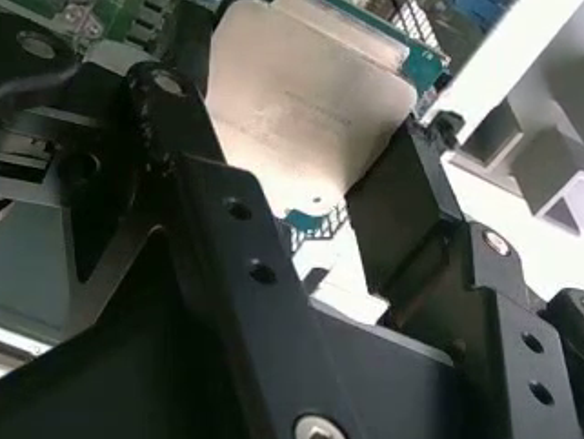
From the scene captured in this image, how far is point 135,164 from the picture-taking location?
0.099 m

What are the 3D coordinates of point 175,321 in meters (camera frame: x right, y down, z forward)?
(-0.012, 0.011, 0.078)

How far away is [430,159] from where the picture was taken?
0.140m

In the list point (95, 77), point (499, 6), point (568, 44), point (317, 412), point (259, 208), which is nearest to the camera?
point (317, 412)

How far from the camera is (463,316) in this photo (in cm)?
10.6

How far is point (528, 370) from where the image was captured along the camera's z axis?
91mm

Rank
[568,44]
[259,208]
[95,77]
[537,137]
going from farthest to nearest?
[537,137] > [568,44] > [95,77] > [259,208]

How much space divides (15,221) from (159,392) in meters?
0.289

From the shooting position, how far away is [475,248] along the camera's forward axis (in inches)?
4.58

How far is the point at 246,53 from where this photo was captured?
0.442 feet

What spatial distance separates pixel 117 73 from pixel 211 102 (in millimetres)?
29

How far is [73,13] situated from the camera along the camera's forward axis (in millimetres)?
345

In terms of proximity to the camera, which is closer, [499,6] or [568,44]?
[499,6]

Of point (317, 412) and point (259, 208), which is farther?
point (259, 208)

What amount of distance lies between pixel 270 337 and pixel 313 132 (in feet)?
0.265

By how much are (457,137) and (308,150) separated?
0.088m

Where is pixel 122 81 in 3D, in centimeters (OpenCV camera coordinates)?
(-2.7, -2.2, 11.1)

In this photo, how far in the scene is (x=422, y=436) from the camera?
0.270ft

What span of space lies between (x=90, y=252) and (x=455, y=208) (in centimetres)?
6.4

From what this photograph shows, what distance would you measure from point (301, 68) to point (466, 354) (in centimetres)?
6.4

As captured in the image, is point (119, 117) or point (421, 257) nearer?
point (119, 117)

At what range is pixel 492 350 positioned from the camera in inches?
3.66

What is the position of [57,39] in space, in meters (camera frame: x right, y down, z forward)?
(-0.035, -0.027, 0.103)
